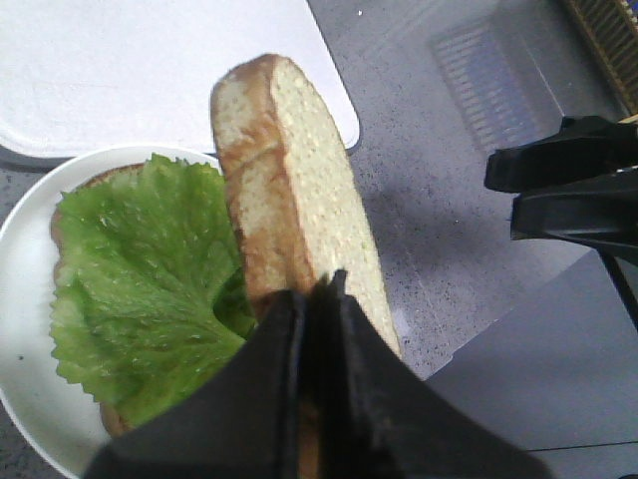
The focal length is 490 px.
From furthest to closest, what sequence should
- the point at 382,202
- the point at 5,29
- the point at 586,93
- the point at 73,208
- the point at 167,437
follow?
the point at 586,93 → the point at 382,202 → the point at 5,29 → the point at 73,208 → the point at 167,437

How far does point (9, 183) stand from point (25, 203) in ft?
0.092

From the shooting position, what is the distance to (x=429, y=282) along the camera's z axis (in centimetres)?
44.2

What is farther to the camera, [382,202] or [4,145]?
[382,202]

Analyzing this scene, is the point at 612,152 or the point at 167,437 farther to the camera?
the point at 612,152

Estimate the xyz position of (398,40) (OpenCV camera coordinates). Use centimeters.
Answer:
(9.7, -22.0, 61.0)

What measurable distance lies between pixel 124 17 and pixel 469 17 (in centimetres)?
66.2

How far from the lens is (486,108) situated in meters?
0.709

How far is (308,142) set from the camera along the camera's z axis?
5.73 inches

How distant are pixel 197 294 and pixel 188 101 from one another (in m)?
0.152

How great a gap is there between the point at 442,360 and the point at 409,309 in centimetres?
5.0

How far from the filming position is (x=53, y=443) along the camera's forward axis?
0.200 m

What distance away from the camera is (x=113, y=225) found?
0.237 meters

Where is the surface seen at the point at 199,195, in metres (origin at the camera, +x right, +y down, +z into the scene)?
(-0.064, -0.012, 0.261)

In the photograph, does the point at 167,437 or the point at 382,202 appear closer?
the point at 167,437

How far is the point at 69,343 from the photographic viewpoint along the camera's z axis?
0.213 meters

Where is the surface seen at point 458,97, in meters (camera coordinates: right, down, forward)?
(0.185, -0.161, 0.658)

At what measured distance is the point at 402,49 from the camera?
0.608 metres

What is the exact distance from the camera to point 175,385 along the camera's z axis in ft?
0.721

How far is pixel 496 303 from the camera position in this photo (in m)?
0.503

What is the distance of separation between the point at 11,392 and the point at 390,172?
35.6cm

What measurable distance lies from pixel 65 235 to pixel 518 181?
246mm

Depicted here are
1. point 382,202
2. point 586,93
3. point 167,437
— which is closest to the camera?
point 167,437
